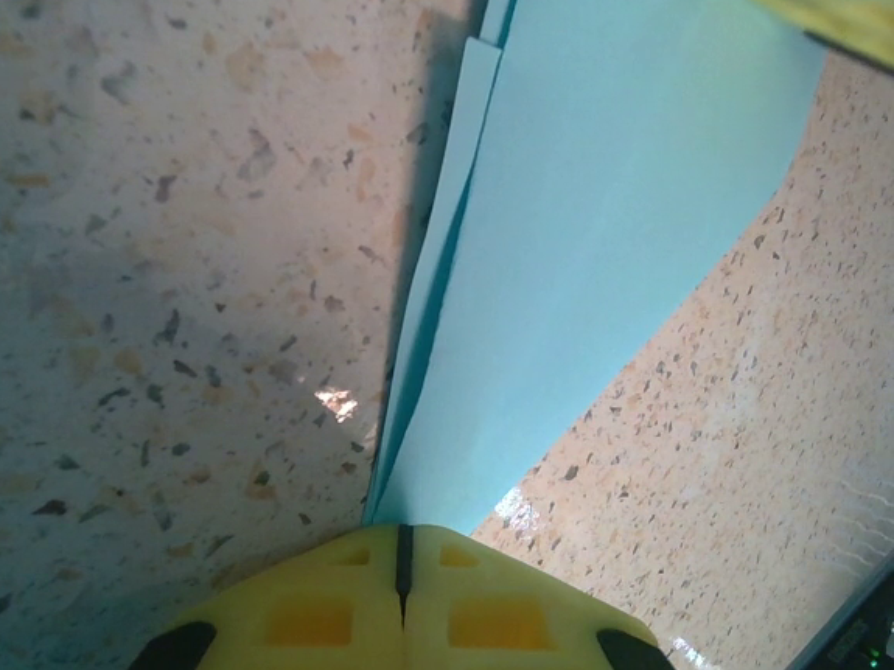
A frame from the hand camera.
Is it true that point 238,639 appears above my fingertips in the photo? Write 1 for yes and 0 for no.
0

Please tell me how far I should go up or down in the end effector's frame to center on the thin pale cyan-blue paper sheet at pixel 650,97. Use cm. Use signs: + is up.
+6.3

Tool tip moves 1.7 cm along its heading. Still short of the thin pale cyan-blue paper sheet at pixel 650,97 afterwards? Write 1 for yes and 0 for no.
1

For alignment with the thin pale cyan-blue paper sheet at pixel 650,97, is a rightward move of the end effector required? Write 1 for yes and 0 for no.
1

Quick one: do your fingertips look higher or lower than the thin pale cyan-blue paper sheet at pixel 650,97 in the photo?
lower

